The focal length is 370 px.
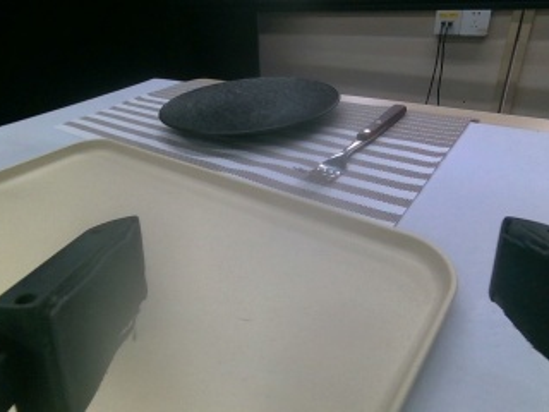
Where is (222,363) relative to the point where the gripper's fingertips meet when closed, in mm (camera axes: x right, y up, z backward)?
(-34, -63, -53)

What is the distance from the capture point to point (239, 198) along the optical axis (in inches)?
11.10

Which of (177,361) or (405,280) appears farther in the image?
(405,280)

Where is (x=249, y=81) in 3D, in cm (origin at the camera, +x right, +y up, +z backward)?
(-3.4, 17.3, -51.8)

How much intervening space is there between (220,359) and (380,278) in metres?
0.092

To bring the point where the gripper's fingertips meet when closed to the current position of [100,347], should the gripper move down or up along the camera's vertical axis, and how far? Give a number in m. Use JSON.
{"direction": "down", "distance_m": 0.020}

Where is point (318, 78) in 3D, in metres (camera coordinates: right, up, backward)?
(0.186, 0.543, -1.578)

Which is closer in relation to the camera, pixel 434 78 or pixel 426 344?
pixel 426 344

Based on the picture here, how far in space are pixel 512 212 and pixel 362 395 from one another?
17.3 centimetres

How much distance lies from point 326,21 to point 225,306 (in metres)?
1.500

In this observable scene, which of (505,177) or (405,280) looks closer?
(405,280)

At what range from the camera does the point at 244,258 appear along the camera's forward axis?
22.4cm

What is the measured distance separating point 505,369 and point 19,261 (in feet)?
0.906

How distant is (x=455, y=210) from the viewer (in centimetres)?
25.2

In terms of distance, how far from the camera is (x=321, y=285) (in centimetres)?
19.9

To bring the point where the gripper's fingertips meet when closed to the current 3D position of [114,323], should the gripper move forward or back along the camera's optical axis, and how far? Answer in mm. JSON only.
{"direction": "back", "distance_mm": 37}

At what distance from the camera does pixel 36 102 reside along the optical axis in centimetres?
79.2

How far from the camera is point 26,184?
0.338 meters

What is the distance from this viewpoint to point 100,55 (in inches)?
35.15

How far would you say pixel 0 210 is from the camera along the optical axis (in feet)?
0.988

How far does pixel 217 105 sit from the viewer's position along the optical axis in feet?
1.541

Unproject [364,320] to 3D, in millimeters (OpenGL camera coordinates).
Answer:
(43, -55, -177)

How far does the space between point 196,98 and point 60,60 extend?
531 millimetres

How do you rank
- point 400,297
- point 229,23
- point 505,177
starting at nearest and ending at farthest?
point 400,297 < point 505,177 < point 229,23

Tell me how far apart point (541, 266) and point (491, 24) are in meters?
1.454

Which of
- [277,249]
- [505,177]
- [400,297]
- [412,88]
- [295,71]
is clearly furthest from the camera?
[295,71]

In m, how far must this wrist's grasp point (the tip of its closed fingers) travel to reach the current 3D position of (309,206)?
0.139
